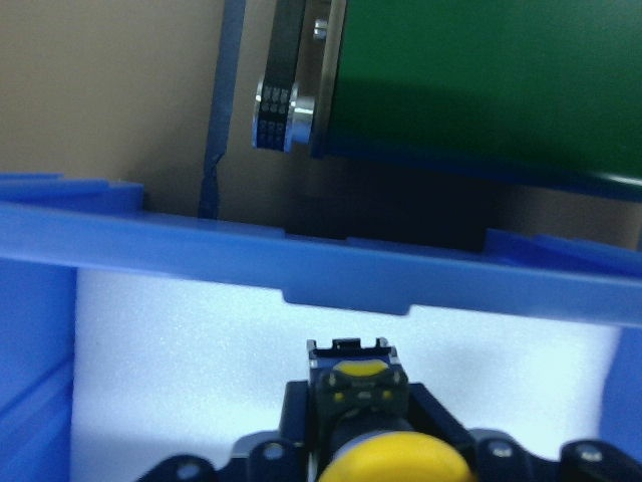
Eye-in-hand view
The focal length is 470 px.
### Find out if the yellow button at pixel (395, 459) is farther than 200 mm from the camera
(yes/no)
No

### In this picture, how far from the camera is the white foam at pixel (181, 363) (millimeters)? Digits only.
224

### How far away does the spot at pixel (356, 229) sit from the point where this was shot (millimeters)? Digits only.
242

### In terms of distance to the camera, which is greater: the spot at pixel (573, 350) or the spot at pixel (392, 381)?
spot at pixel (573, 350)

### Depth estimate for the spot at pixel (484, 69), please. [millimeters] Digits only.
169

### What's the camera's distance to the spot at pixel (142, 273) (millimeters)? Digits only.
103

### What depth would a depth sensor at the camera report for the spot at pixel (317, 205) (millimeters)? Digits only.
240

